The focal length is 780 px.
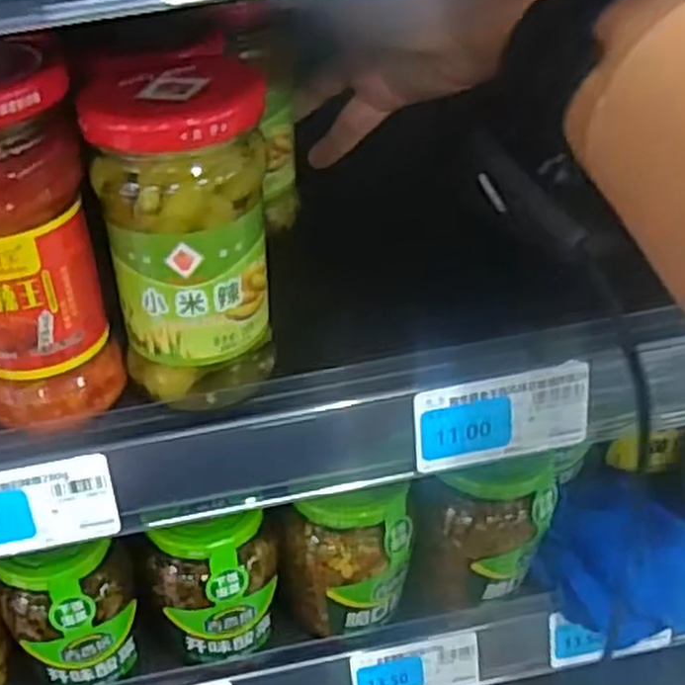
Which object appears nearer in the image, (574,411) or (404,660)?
(574,411)

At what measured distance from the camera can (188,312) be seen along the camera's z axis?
30.0 centimetres

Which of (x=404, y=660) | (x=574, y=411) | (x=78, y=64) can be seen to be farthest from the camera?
(x=404, y=660)

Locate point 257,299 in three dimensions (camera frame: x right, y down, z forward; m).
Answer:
(-0.035, -0.016, 0.317)

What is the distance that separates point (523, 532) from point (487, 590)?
1.86 inches

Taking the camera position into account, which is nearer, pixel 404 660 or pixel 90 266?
pixel 90 266

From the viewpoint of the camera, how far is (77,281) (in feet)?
0.961

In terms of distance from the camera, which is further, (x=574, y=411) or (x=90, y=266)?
(x=574, y=411)

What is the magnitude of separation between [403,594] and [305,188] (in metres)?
0.328

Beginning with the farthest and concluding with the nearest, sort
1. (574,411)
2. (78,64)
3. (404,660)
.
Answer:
(404,660) → (574,411) → (78,64)

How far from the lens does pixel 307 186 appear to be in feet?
2.083

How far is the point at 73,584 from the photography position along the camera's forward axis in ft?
1.199

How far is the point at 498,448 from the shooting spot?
0.369 meters

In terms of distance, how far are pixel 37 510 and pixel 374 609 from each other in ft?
0.718

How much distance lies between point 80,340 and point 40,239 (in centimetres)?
4.5

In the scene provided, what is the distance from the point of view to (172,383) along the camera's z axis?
32.6cm

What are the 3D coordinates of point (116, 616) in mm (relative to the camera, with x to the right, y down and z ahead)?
(-125, 152, 400)

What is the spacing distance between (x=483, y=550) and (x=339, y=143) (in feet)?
0.761

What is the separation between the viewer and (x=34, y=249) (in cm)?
27.3

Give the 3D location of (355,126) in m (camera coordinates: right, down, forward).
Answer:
(0.003, -0.103, 0.415)

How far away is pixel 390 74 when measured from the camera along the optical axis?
389mm

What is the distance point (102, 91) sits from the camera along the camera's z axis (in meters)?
0.279

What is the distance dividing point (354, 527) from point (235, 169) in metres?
0.205
